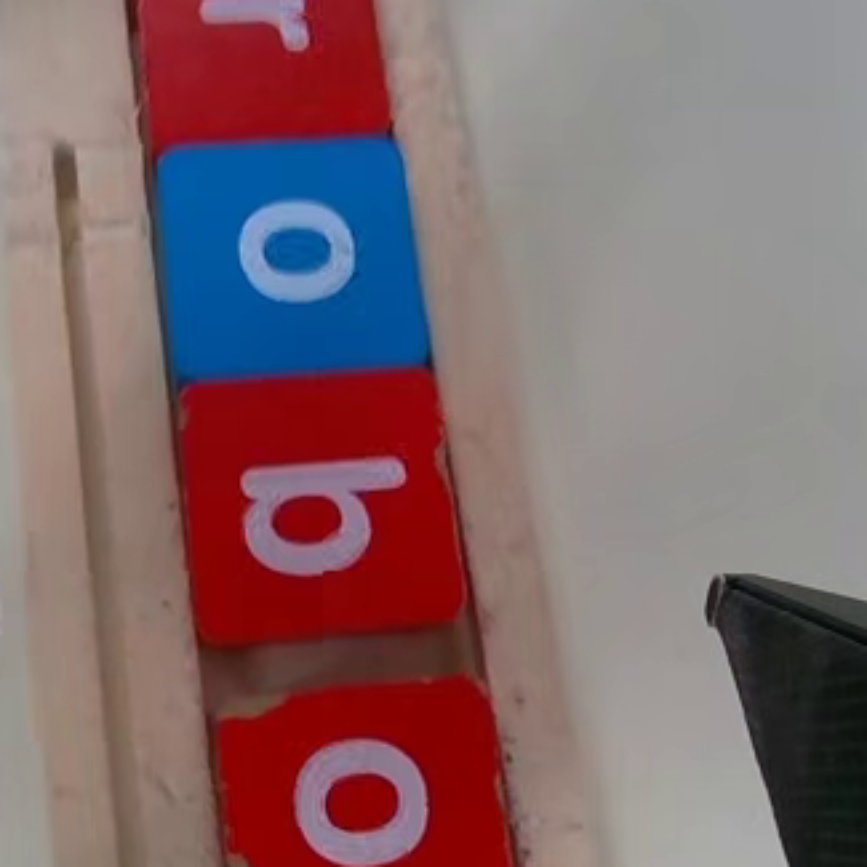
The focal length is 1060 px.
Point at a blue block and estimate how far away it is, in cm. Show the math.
Location: (284, 236)
Edges: (162, 267), (415, 246)
Size in pixels = sqrt((415 - 162)**2 + (267 - 246)**2) = 254 px
Real size ~ 3.2 cm
Depth = focal length * real size / size in pixels = 1060 * 3.2 / 254 = 13.4 cm
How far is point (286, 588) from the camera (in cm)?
12.0
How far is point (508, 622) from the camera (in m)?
0.12
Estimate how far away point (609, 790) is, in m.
0.13
